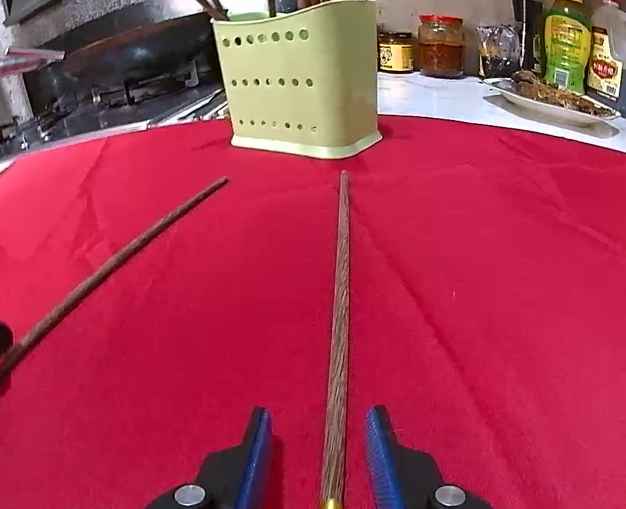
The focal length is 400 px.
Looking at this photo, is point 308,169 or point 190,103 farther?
point 190,103

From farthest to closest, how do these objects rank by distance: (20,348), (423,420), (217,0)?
(217,0), (20,348), (423,420)

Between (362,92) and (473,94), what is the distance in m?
0.357

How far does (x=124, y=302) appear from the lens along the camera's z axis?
198 millimetres

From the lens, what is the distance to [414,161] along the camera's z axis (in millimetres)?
317

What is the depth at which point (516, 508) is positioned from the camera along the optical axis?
0.314ft

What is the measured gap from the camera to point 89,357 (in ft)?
0.545

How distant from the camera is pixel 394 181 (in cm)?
28.6

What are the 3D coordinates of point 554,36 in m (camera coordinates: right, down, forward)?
(0.468, -0.460, 0.599)

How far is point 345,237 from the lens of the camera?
22.6 centimetres

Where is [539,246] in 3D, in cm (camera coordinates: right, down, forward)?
(13.5, -1.0, 21.1)

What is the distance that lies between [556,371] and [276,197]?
207mm

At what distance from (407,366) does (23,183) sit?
1.783ft

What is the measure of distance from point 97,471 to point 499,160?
359mm

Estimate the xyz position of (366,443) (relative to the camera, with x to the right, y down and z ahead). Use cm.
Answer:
(1.8, 6.2, 12.1)

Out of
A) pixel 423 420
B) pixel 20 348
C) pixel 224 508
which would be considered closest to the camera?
pixel 224 508

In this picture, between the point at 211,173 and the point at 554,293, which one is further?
the point at 211,173

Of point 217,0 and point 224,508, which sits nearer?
point 224,508

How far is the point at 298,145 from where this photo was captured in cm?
34.6

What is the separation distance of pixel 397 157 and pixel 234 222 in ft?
0.508

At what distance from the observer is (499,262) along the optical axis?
0.654 feet

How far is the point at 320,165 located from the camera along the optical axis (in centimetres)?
32.2

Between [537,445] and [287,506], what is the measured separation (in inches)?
3.57
